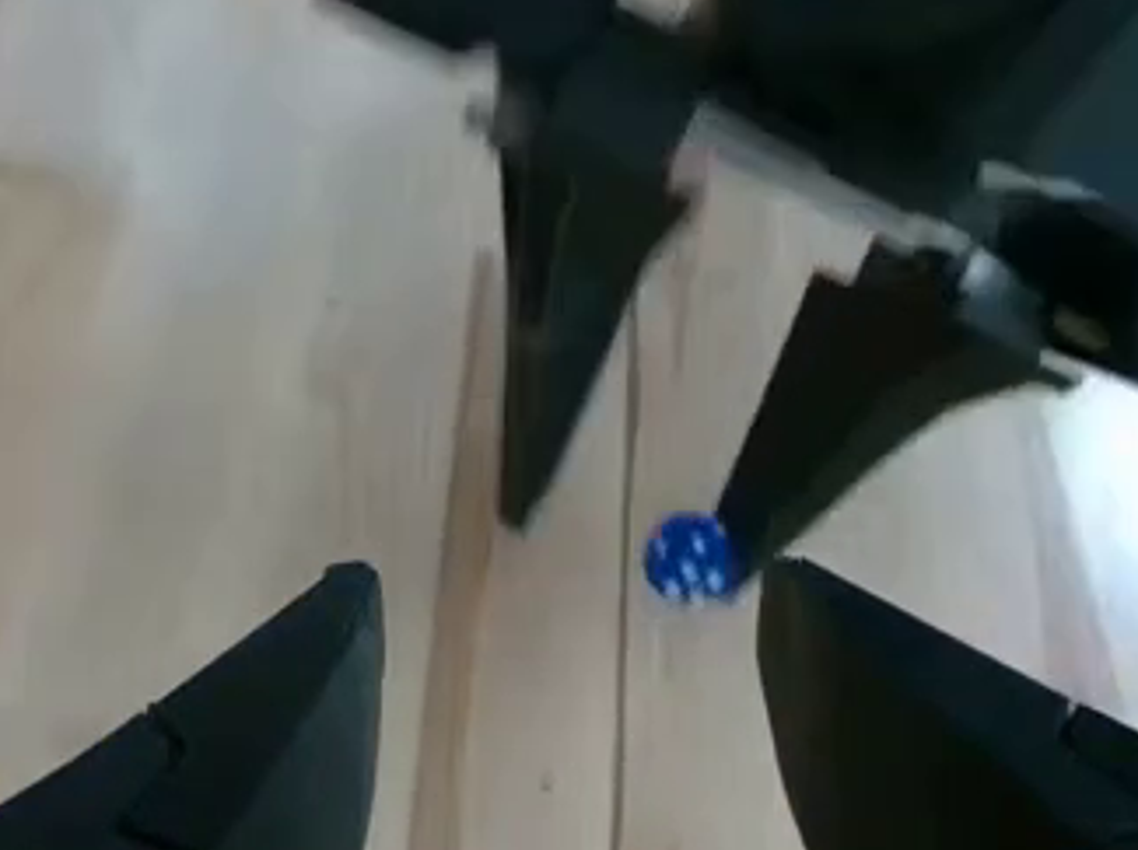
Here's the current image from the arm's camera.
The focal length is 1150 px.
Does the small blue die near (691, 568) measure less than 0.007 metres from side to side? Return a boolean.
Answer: False
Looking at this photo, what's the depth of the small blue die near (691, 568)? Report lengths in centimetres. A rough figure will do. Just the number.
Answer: 23
